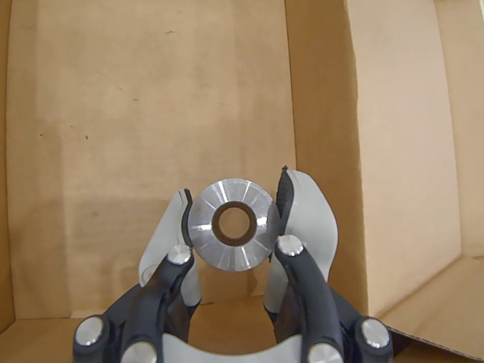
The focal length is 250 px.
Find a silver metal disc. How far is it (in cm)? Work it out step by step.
Position in the image: (244, 253)
Edge pixels: (233, 178), (233, 271)
Size in pixels = 271 − 178 = 93 px
Real size ≈ 4.2 cm
Distance = focal length × real size / size in pixels = 250 × 4.2 / 93 = 11.3 cm
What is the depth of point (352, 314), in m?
0.078
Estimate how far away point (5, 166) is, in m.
0.155
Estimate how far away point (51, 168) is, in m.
0.162
